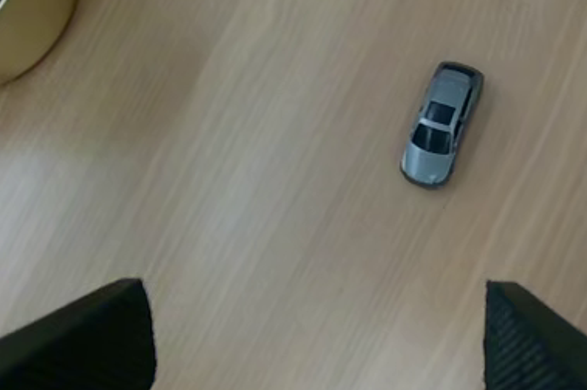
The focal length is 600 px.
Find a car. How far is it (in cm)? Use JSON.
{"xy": [454, 87], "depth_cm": 30.3}
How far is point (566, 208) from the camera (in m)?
0.30
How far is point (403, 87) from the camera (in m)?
0.33
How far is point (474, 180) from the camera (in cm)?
31.2
